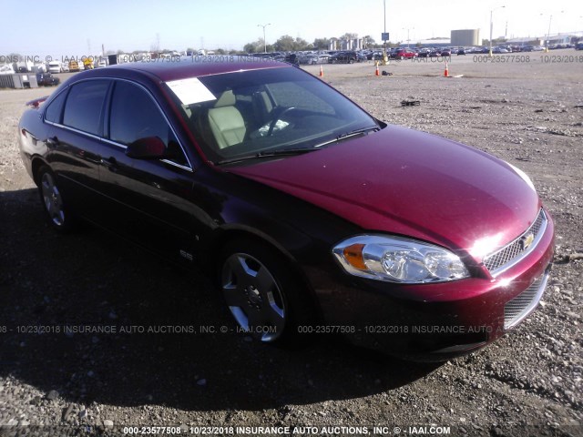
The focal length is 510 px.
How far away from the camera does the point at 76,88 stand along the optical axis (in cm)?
462

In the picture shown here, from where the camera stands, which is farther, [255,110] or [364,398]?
[255,110]

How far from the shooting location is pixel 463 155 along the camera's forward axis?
3.52 meters

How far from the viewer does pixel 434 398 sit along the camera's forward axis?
2.67 meters

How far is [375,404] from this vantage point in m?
2.64

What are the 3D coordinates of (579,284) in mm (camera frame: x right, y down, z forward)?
(2088, 478, 3660)

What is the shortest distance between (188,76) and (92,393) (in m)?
2.22

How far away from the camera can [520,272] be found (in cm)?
263

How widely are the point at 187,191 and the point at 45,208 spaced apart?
9.43 feet

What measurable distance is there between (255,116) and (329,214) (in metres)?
1.36

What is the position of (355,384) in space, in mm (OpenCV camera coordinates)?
(356, 921, 2801)

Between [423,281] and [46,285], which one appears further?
[46,285]

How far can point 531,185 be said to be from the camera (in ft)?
11.2

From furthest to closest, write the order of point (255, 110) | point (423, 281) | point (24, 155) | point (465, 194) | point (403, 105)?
point (403, 105), point (24, 155), point (255, 110), point (465, 194), point (423, 281)

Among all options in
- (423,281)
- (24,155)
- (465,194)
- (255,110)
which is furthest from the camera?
(24,155)

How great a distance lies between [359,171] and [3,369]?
2463mm

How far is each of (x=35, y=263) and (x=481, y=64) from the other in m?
41.4

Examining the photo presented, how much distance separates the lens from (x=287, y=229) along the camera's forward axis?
8.84 feet

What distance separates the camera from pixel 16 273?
4293mm

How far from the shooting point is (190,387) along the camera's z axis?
2.83m

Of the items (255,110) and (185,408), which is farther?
(255,110)

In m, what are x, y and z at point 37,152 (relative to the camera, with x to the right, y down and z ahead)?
(-2.53, -0.66, 5.05)

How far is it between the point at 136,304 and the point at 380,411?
1991 millimetres
